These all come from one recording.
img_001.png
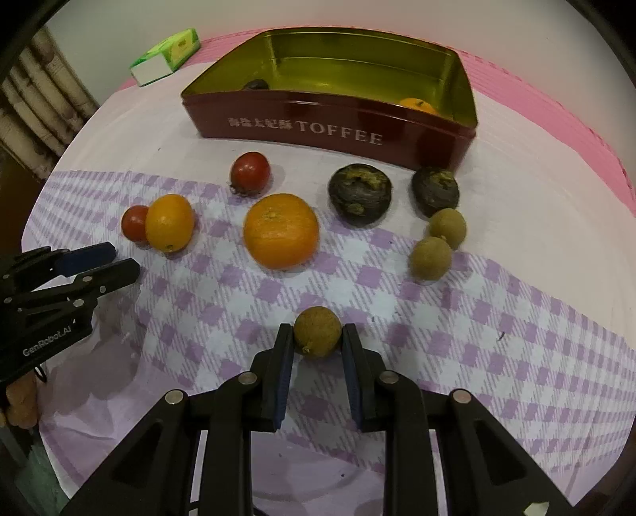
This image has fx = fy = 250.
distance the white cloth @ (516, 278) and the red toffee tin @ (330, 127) 6.5 in
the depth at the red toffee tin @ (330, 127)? 5.7 in
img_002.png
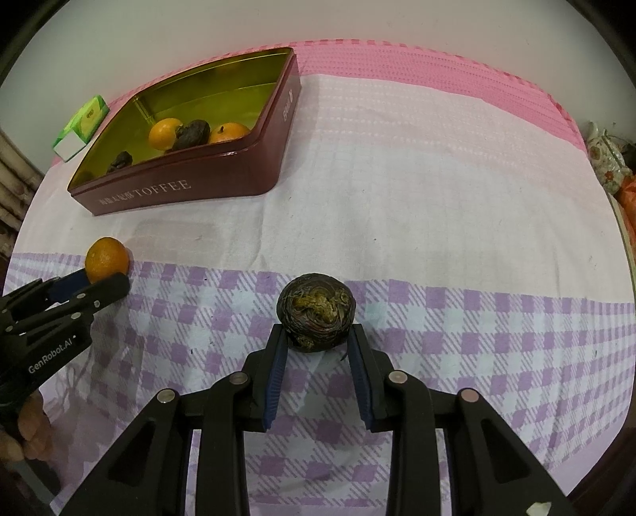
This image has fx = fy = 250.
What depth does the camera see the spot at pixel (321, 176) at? 6.5 in
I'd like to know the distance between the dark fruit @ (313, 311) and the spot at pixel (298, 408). 2.2 in
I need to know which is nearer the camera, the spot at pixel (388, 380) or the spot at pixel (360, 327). The spot at pixel (388, 380)
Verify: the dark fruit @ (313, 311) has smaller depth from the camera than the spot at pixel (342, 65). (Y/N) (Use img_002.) Y
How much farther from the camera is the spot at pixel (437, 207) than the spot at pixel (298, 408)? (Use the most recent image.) 1.4 in
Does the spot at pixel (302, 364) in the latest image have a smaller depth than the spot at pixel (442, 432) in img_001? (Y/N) N
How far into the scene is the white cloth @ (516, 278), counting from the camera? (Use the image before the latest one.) 4.9 in
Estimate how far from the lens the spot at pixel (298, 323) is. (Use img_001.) 4.4 in
